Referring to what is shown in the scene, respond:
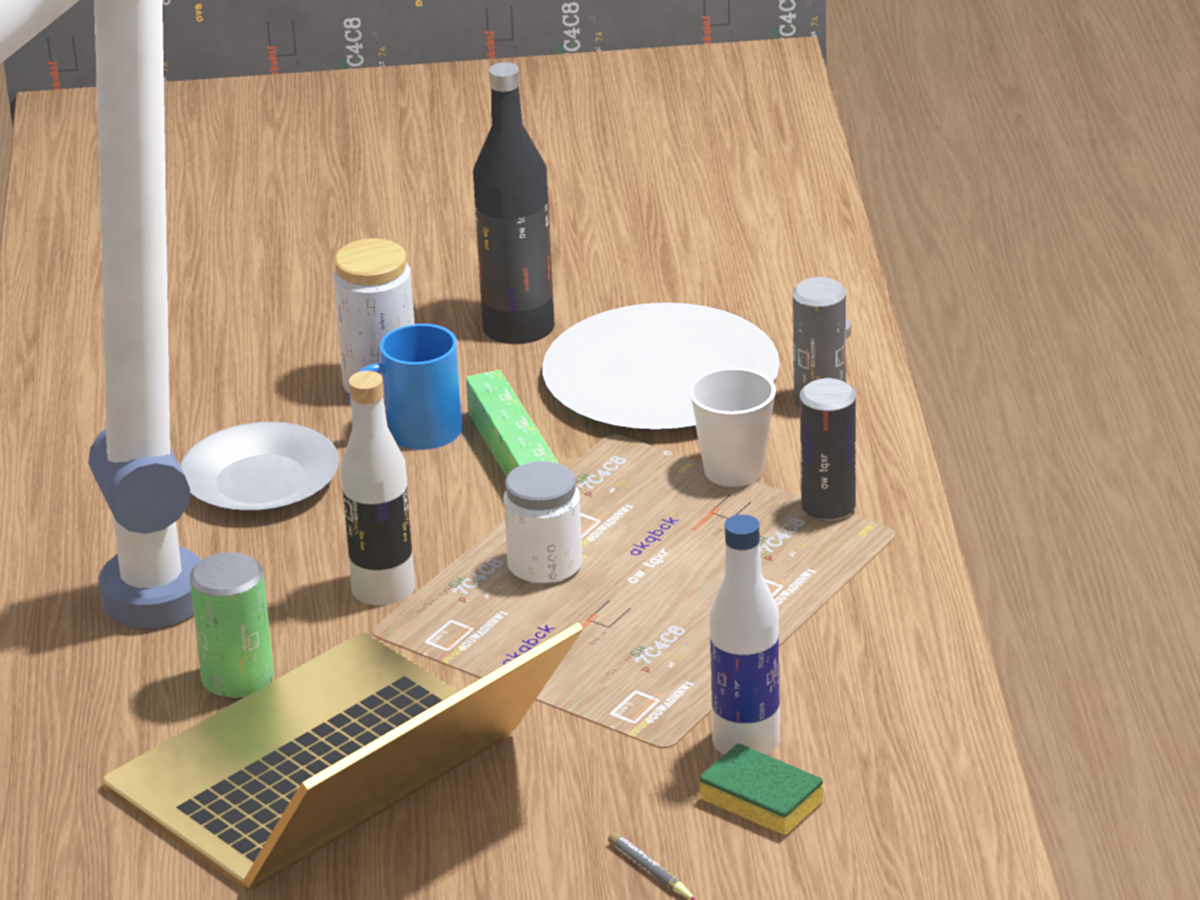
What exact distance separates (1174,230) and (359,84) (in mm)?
1459

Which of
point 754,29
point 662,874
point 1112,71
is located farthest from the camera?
point 1112,71

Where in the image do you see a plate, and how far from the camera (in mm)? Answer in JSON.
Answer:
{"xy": [650, 361], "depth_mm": 3877}

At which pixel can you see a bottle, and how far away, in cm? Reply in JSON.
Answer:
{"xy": [744, 647], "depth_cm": 326.0}

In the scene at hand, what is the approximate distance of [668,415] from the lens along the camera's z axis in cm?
378.0

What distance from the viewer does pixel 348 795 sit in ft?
10.348

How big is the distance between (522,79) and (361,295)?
72.6cm

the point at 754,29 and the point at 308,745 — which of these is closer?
the point at 308,745

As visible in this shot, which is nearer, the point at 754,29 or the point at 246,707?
the point at 246,707

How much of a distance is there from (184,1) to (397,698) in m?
1.278

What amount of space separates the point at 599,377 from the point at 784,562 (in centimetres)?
37.6

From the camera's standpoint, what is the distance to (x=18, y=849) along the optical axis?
10.697ft

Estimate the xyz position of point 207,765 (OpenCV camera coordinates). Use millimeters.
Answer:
(-346, 278, 3330)

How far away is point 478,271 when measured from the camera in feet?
13.298

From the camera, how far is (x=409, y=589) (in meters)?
3.552

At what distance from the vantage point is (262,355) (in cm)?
392.6

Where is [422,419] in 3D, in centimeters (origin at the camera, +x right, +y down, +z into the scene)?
(-17.6, -3.0, 374.4)

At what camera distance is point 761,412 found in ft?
11.932

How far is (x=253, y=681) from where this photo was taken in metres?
3.421
